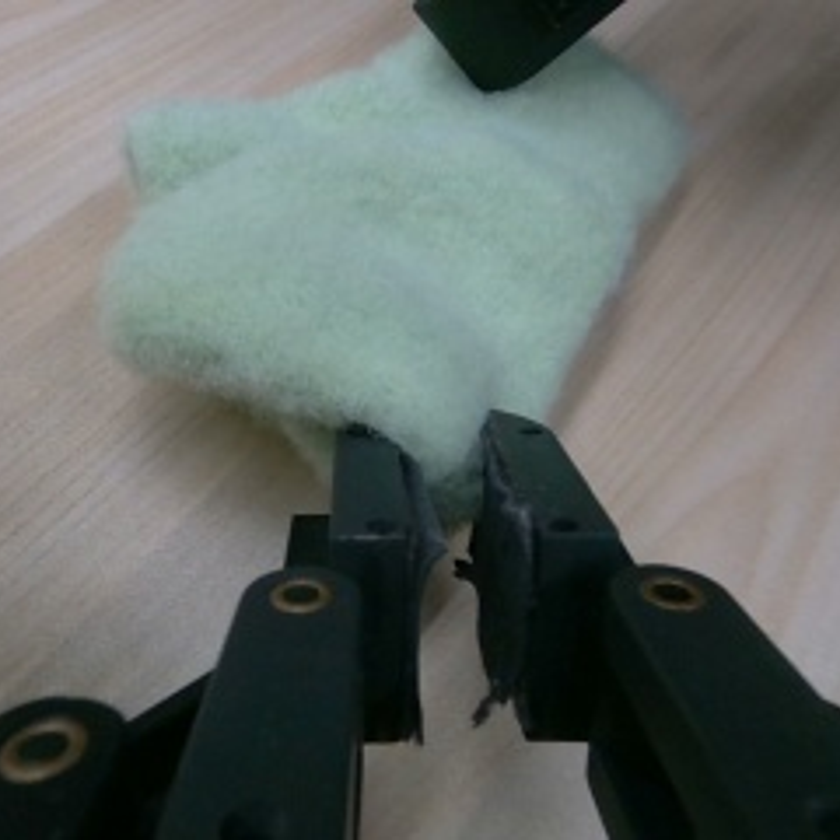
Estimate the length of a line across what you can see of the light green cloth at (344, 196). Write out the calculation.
True size ≈ 7.0 cm
Edge pixels: (175, 105), (585, 326)
Size in pixels = sqrt((585 - 175)^2 + (326 - 105)^2) = 466 px
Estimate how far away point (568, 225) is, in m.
0.12
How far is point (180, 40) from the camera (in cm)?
16.6
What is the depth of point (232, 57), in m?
0.17
